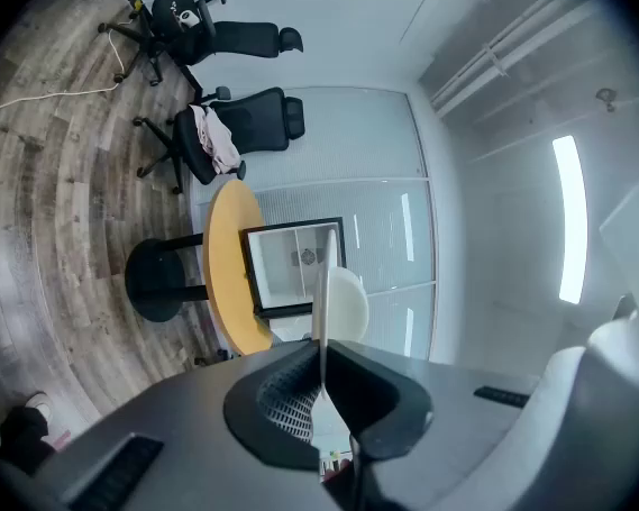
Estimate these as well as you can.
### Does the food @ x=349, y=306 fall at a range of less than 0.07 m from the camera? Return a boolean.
False

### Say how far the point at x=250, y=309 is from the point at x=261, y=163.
~121.2 cm

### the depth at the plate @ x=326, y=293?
Its depth is about 10.7 cm.

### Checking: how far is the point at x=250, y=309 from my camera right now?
About 73.3 cm from the camera.

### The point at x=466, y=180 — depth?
Maybe 151.4 cm.

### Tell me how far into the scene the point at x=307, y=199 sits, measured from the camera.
Somewhere near 138.3 cm.

